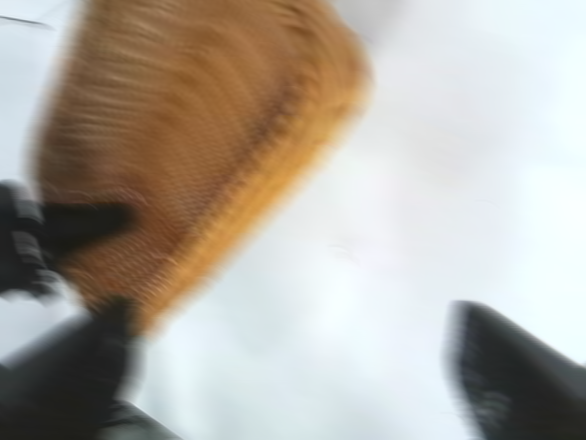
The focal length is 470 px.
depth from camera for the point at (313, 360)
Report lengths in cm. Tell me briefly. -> I'd estimate 38.4 centimetres.
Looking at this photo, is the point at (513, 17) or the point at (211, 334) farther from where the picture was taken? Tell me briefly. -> The point at (211, 334) is the farther one.
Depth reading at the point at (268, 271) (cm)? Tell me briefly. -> Maybe 41.0 centimetres.
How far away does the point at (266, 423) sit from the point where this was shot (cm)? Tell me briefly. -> Estimated at 42.7 centimetres.
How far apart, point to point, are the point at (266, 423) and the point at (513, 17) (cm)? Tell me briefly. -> About 37.2 centimetres apart.
